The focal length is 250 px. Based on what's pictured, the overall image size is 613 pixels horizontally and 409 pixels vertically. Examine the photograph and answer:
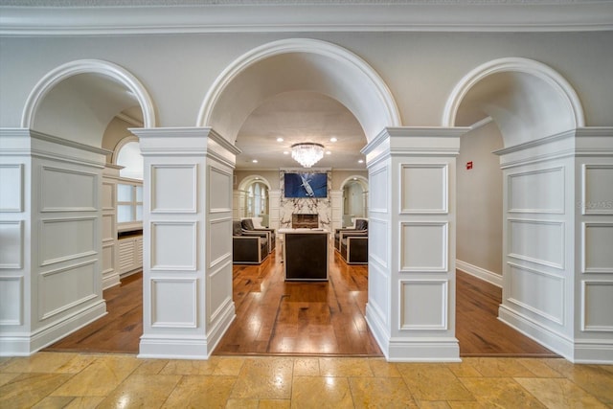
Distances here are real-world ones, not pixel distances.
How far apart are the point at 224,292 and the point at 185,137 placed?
1.66m

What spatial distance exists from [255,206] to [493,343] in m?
12.1

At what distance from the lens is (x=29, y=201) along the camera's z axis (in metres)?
2.30

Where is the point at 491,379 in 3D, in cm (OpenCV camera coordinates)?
(145, 137, 197)

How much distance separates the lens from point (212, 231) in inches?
94.8

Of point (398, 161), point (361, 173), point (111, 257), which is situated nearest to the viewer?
point (398, 161)

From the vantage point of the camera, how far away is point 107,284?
4.04 meters

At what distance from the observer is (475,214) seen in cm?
475

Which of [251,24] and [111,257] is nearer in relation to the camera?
[251,24]

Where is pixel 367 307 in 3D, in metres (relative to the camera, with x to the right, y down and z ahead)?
(0.72, 1.23, 2.98)

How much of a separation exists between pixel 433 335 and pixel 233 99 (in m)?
2.89

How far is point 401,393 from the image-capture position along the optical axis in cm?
183

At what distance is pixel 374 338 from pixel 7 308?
344cm

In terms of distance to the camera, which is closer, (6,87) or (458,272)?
(6,87)

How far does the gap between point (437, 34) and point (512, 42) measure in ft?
2.21

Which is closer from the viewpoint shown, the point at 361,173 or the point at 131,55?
the point at 131,55

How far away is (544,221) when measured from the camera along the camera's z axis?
2.43 m

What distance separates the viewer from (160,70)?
2303mm

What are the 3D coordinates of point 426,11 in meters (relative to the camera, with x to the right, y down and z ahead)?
(1.06, -1.69, 2.21)

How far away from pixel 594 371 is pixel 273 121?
4.91 meters

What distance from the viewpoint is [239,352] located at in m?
2.28

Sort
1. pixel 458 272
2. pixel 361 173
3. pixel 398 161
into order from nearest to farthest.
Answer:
1. pixel 398 161
2. pixel 458 272
3. pixel 361 173

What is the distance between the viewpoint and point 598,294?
7.24 feet
